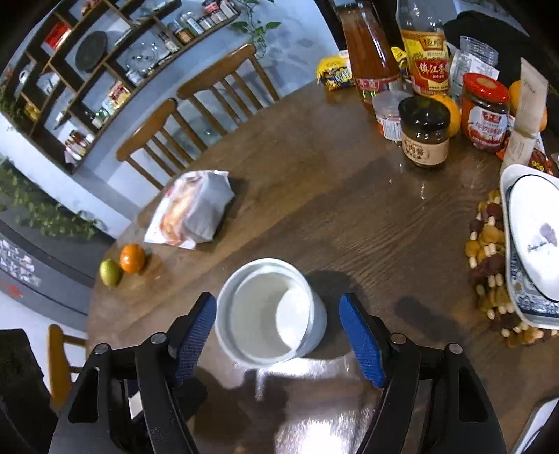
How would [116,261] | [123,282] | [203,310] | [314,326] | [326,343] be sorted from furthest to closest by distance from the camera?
[116,261]
[123,282]
[326,343]
[314,326]
[203,310]

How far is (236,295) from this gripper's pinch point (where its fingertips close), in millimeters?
52

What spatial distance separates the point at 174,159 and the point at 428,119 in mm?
1092

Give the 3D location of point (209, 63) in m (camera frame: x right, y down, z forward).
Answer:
(-0.341, -0.890, 0.783)

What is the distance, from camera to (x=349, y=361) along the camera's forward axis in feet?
0.489

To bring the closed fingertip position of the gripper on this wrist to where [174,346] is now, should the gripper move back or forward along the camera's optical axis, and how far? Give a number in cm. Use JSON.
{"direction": "back", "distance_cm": 6.1}

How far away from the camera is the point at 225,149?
0.406 m

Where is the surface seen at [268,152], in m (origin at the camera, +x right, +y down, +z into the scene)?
(-0.013, -0.141, 0.329)

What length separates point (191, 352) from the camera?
77mm

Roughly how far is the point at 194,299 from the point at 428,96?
409mm

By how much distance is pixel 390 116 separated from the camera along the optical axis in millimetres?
191

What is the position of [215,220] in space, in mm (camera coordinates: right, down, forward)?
(-83, -25, 280)

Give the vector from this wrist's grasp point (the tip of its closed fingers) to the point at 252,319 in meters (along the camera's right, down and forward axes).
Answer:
(-0.022, 0.034, 0.051)

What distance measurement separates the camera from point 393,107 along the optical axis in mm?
186

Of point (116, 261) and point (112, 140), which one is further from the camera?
point (112, 140)

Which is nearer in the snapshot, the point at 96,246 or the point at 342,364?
the point at 342,364

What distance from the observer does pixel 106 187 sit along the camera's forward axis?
1.026 m

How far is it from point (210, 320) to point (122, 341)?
36.2 cm

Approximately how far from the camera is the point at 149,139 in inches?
33.02

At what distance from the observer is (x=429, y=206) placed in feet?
0.567

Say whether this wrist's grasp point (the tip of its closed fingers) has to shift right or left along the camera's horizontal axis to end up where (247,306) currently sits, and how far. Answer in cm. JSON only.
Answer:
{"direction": "left", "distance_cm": 2.7}

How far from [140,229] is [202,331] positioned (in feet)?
1.520

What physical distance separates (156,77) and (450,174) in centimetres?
122.3

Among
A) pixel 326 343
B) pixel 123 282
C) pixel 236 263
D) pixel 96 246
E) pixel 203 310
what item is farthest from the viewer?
pixel 96 246

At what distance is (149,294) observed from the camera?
31.4 centimetres

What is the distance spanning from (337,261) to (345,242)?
0.068 ft

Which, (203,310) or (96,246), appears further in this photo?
(96,246)
